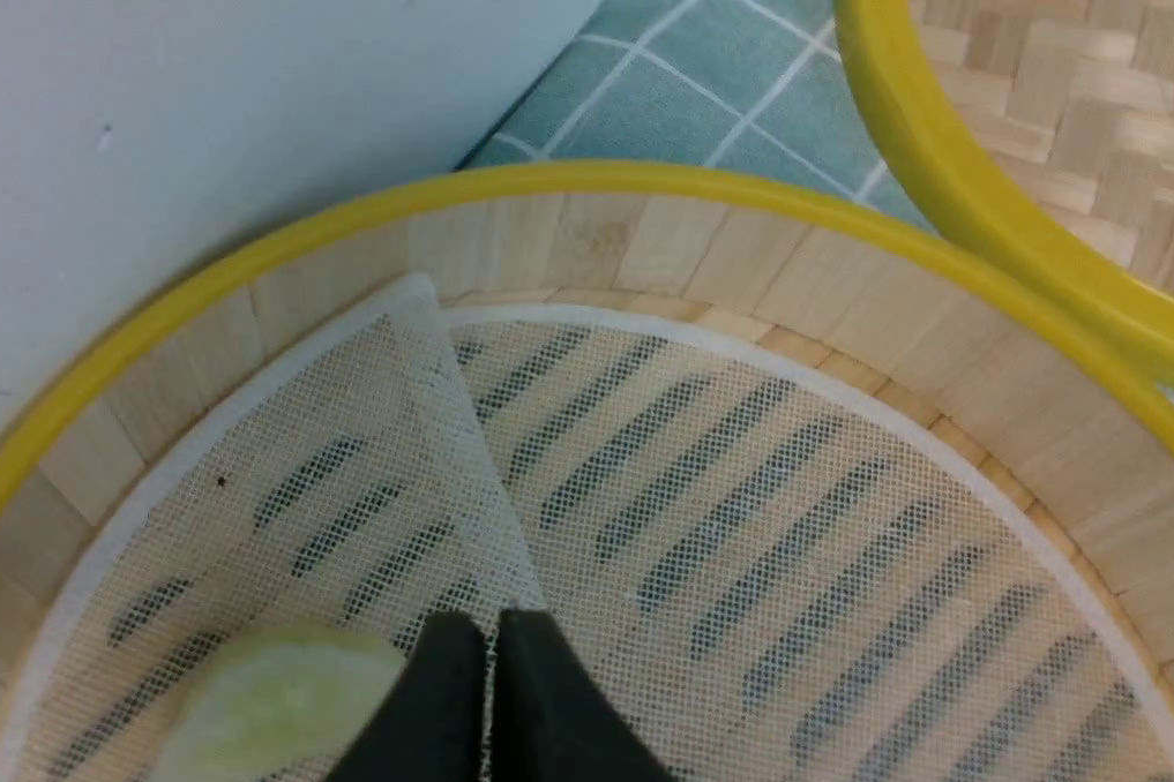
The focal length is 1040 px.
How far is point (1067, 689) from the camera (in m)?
0.226
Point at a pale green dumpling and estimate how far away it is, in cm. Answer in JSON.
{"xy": [292, 684], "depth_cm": 21.5}
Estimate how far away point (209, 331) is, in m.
0.207
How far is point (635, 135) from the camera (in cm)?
31.3
